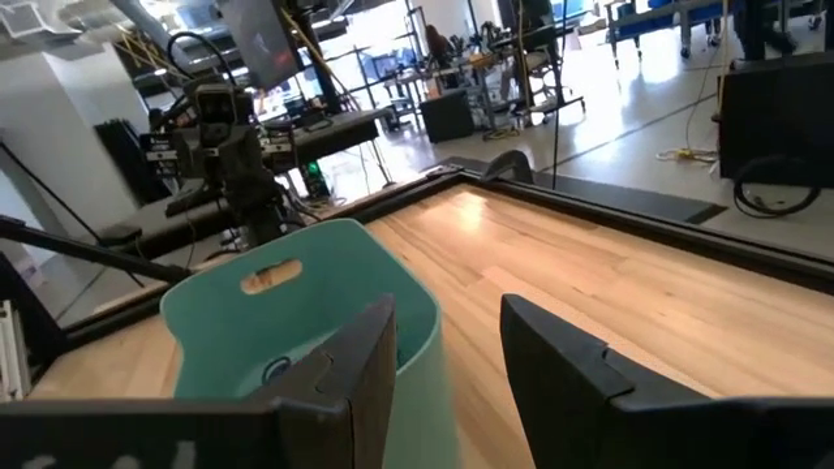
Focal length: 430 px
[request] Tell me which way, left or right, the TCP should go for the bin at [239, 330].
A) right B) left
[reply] B
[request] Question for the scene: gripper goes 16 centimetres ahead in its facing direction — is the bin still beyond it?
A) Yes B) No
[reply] A
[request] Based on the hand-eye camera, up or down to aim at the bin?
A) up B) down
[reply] B
